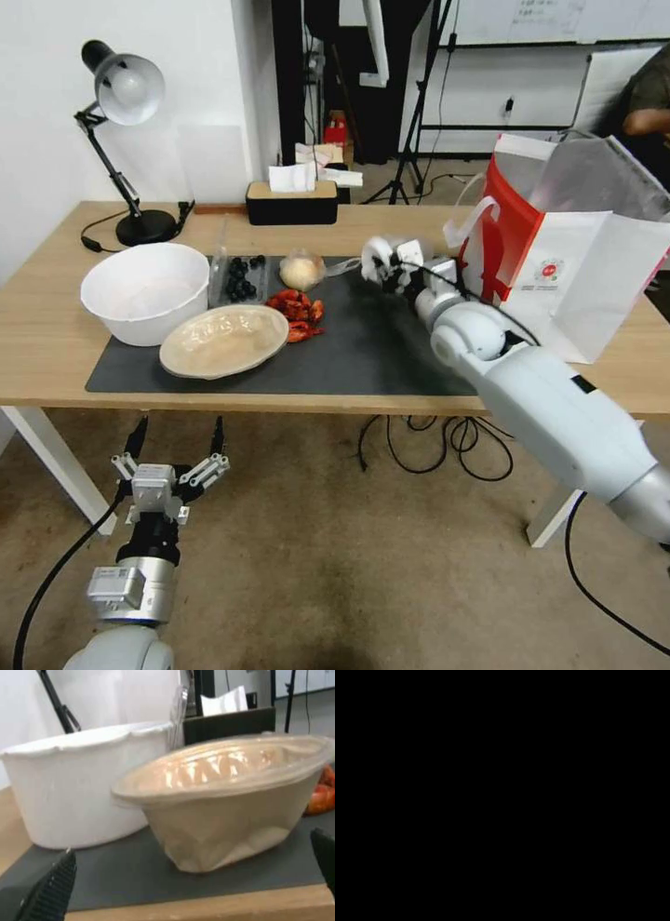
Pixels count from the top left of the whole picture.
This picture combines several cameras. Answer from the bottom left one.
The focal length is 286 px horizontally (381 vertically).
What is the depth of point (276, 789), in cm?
21.2
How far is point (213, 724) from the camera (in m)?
0.69
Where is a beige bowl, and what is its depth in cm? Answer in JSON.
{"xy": [221, 791], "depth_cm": 18.4}
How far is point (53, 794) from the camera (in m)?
0.30
